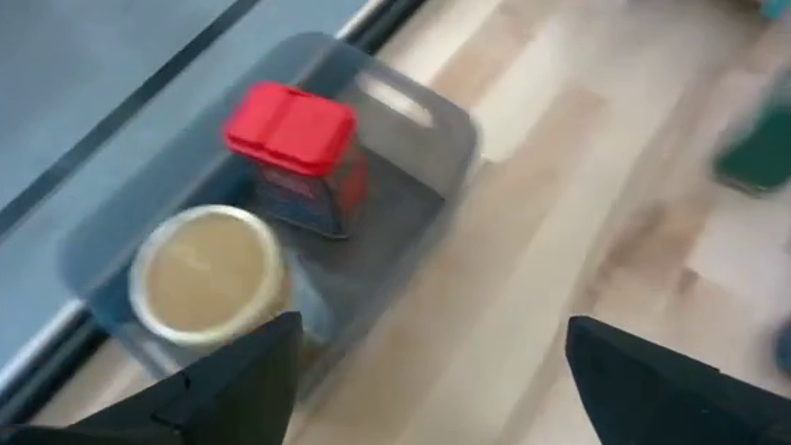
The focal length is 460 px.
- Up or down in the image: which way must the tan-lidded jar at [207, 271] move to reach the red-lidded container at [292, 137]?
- Up.
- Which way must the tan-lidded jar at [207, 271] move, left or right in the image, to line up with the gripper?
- Right.
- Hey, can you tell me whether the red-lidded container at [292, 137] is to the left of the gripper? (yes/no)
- Yes.
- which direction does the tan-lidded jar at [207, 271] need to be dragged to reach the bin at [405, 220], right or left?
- Right.
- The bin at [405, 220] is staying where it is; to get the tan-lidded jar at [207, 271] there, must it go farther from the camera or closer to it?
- Farther.
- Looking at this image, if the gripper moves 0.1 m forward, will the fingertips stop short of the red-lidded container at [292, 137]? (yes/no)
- Yes.
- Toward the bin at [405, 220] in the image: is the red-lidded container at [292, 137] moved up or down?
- Down.
